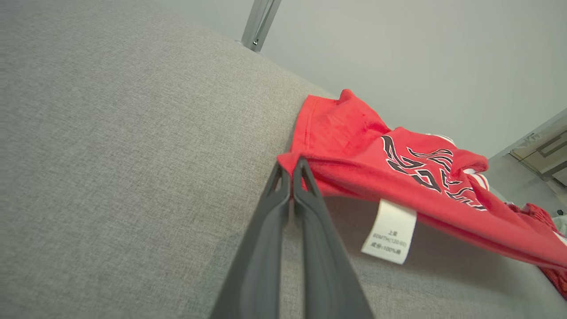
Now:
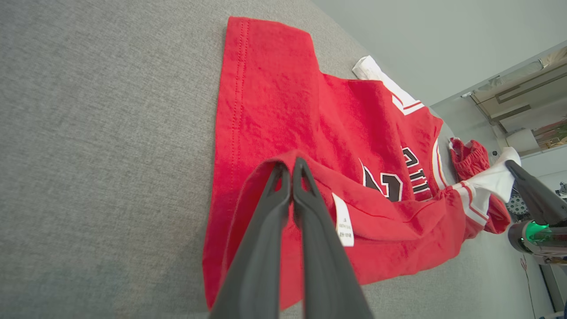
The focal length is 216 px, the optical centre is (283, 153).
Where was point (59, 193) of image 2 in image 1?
[191, 277]
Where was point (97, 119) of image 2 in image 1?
[216, 214]
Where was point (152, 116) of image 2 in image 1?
[251, 209]
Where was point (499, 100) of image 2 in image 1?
[543, 154]
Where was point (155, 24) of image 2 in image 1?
[247, 139]
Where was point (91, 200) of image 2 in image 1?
[213, 282]
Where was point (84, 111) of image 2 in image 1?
[208, 208]
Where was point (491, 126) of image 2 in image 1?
[545, 182]
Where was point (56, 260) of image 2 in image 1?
out of view
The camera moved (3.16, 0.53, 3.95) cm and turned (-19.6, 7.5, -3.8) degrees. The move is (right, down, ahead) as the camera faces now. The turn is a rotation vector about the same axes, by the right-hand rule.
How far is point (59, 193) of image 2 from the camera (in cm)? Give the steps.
In image 1: (191, 277)
Lens distortion: too large to triangulate
Estimated depth ≈ 10.1 cm
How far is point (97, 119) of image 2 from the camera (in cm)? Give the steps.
In image 1: (216, 214)
Lens distortion: too large to triangulate
Estimated depth ≈ 11.5 cm
